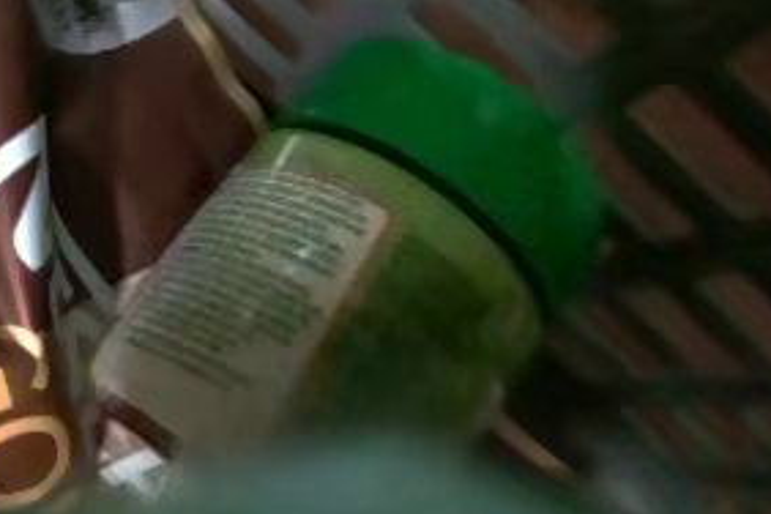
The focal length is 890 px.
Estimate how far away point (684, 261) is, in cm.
15.3
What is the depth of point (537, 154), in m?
0.148
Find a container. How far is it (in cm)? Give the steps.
Location: (359, 285)
Endpoints: (242, 442), (522, 92)
Size in the image = √((522 − 242)² + (442 − 92)²) = 448 px
Actual size ≈ 7.4 cm
Depth = focal length × actual size / size in the image = 890 × 7.4 / 448 = 14.7 cm
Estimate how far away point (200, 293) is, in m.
0.151
